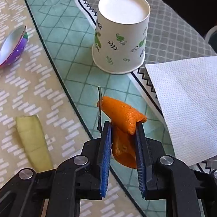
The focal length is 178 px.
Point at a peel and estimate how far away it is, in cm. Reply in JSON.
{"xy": [123, 117], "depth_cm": 11.4}
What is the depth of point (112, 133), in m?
0.118
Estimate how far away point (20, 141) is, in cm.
17.6
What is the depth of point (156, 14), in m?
0.272
